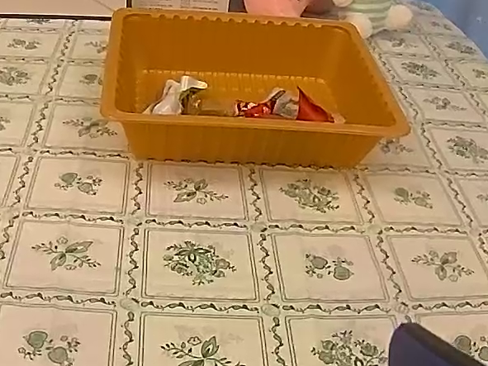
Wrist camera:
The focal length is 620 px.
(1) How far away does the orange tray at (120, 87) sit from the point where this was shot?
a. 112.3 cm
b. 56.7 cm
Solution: b.
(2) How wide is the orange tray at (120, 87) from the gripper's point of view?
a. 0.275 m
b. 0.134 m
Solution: a.
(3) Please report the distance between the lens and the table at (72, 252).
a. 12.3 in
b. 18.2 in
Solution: b.
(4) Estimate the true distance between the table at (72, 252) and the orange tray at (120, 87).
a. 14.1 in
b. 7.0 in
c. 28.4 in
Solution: b.
